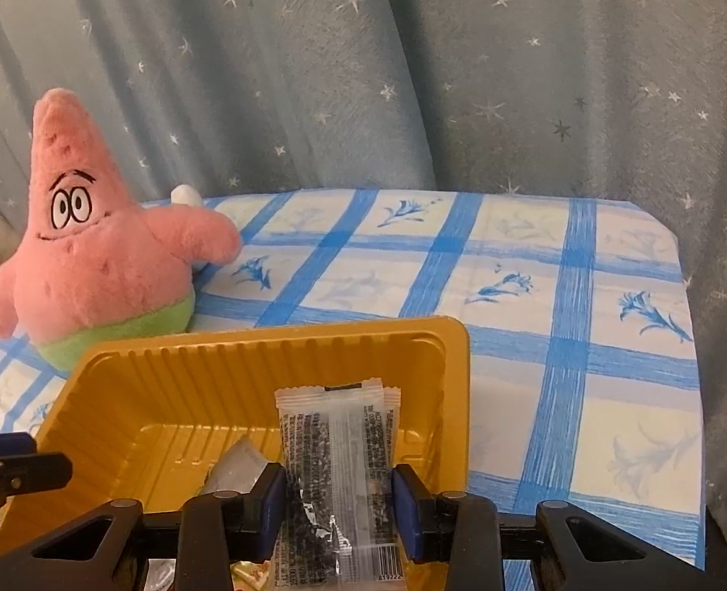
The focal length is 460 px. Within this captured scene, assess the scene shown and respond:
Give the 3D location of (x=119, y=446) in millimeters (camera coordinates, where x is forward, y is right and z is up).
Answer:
(295, -181, -107)

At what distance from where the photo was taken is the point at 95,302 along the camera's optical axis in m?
0.31

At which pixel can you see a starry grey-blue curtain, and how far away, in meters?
[401,59], 0.434 meters

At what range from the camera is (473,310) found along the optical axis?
0.34 meters

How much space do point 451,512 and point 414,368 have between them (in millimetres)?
156

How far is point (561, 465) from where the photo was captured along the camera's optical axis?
228mm

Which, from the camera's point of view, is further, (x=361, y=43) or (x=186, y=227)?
(x=361, y=43)

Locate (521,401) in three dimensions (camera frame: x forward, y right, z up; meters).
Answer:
(0.268, 0.098, -0.063)

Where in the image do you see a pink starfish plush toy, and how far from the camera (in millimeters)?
(85, 258), 303 millimeters

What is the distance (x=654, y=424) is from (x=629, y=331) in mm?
78

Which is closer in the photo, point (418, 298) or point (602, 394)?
point (602, 394)

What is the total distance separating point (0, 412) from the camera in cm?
37.9

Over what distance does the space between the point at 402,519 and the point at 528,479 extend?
15.3 cm

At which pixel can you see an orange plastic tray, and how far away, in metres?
(240,363), 0.271 metres

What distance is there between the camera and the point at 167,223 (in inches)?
13.69

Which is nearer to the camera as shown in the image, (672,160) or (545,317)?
(545,317)

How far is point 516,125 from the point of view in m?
0.49

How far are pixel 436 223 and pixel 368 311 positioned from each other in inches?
5.30

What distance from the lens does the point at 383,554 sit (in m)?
0.12

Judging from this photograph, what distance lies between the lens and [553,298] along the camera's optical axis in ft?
1.09
